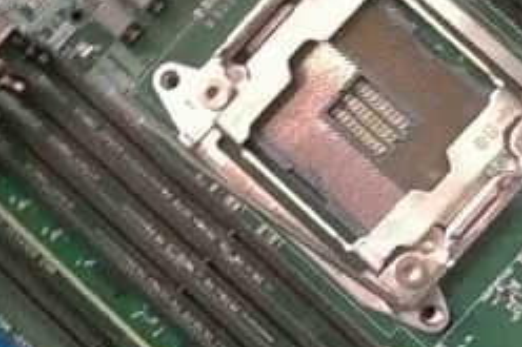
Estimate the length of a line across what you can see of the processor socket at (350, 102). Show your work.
True span ≈ 8.3 cm
Edges: (249, 16), (490, 221)
Span in the image = √((490 - 249)² + (221 - 16)²) = 316 px
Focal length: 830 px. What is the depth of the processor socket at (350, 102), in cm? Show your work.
Depth = focal length · true span / span in the image = 830 · 8.3 / 316 = 21.8 cm
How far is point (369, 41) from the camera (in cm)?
22.1
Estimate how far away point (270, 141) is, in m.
0.222
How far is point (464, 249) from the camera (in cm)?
21.5
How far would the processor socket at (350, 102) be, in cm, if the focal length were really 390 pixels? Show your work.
Depth = focal length · true span / span in the image = 390 · 8.3 / 316 = 10.2 cm
